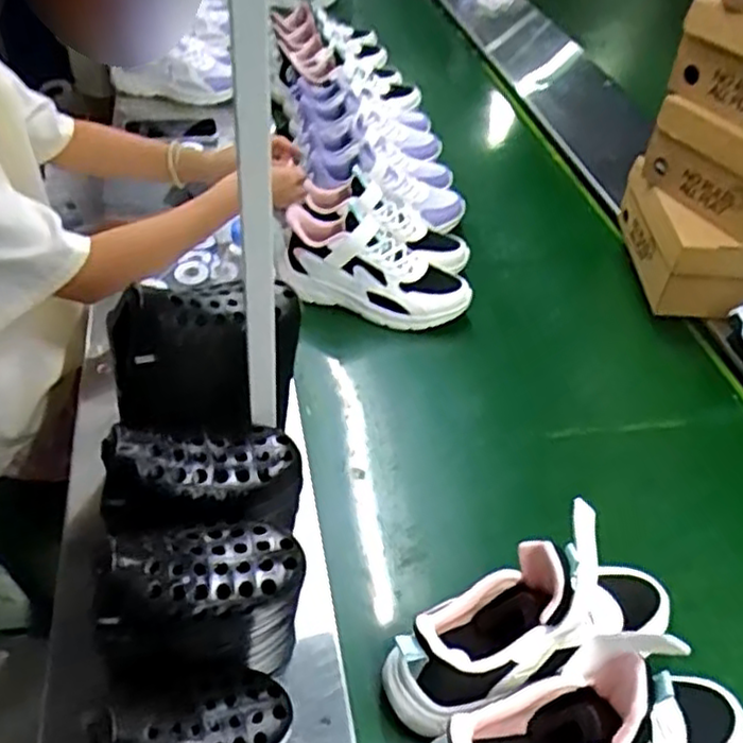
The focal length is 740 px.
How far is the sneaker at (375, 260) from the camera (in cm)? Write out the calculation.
Opposite edges: (286, 242), (472, 300)
True span across the view ~ 25.9 cm
Span in the image = sqrt((472 - 286)**2 + (300 - 242)**2) = 195 px
Depth = focal length * true span / span in the image = 740 * 25.9 / 195 = 98.3 cm
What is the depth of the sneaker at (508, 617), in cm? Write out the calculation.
Opposite edges: (410, 731), (633, 568)
True span across the view ~ 22.6 cm
Span in the image = sqrt((633 - 410)**2 + (731 - 568)**2) = 276 px
Depth = focal length * true span / span in the image = 740 * 22.6 / 276 = 60.6 cm
